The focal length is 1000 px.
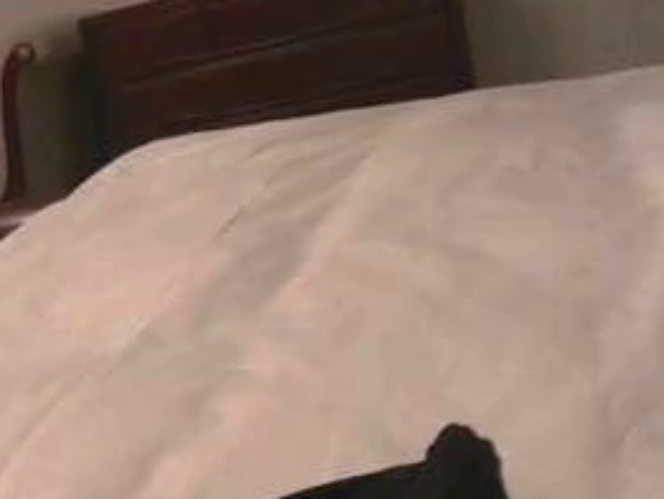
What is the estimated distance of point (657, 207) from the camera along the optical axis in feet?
2.361

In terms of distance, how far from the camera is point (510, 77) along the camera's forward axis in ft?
10.686

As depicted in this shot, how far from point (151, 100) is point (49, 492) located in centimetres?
256.4

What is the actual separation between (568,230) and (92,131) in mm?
2602

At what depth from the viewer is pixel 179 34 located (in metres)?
2.902

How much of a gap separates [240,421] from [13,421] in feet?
0.507

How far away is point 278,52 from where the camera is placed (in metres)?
2.872

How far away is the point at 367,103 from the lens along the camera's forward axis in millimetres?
2877

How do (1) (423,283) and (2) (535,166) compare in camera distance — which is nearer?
(1) (423,283)

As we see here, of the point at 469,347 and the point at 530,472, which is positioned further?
the point at 469,347

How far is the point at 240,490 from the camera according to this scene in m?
0.476

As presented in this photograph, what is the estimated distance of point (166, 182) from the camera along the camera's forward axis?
1.259 metres

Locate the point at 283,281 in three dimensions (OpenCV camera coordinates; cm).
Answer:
(-3.8, 2.5, 76.1)

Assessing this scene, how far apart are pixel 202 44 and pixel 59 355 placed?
7.540 ft

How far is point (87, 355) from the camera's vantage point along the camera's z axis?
2.255ft

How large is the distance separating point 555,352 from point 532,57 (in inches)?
110.96

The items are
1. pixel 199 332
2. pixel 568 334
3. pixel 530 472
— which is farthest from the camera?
pixel 199 332

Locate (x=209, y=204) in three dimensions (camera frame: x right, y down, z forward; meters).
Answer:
(-0.130, -0.046, 1.053)

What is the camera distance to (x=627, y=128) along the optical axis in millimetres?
1008

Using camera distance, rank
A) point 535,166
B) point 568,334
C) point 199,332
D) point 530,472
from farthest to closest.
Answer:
point 535,166
point 199,332
point 568,334
point 530,472

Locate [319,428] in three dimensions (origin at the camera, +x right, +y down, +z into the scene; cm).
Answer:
(-0.7, 9.4, 51.7)

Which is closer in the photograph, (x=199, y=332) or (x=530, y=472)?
(x=530, y=472)

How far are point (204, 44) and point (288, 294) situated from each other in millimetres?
2279
